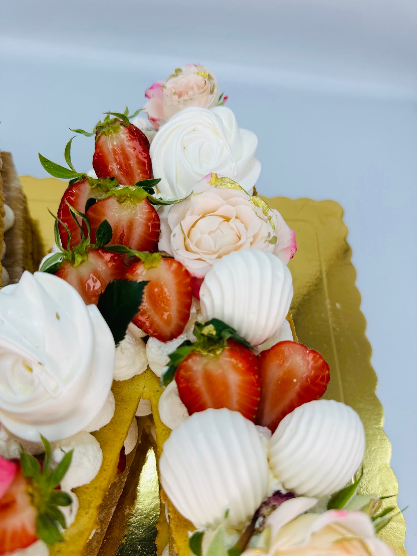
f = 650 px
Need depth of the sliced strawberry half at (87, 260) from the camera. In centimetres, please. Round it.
The sliced strawberry half at (87, 260) is at a depth of 25 cm.
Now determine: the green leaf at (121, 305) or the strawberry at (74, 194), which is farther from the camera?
Of the green leaf at (121, 305) and the strawberry at (74, 194), the more distant from the viewpoint is the strawberry.
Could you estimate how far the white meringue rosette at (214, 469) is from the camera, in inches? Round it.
Measured from the camera, the white meringue rosette at (214, 469) is 8 in away.
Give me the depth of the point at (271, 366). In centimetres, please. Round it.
The camera sees the point at (271, 366) at a depth of 25 cm.
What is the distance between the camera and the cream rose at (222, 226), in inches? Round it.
The cream rose at (222, 226) appears at a camera distance of 10 in.
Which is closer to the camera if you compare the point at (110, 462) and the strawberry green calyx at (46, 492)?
Comparing the point at (110, 462) and the strawberry green calyx at (46, 492), the smaller distance from the camera belongs to the strawberry green calyx at (46, 492).
